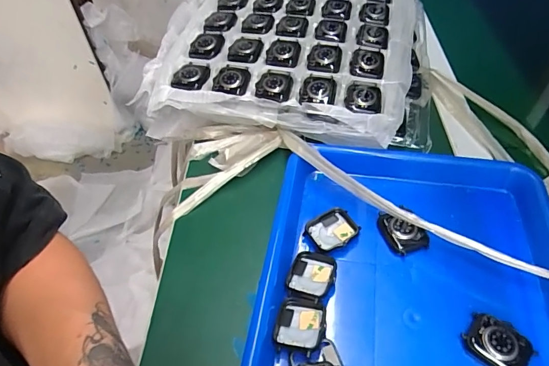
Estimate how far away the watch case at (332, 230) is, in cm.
37.4
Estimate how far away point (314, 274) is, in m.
0.337
